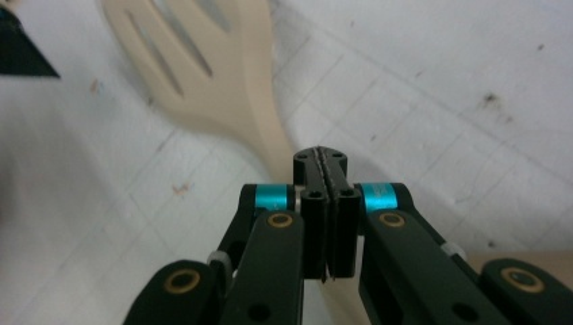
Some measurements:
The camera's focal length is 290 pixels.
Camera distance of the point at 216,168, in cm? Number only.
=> 14.0
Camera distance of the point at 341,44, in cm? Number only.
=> 13.1
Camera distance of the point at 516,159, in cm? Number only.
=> 10.0
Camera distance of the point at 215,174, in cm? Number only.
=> 13.9
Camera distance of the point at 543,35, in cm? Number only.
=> 10.4
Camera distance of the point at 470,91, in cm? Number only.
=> 10.9
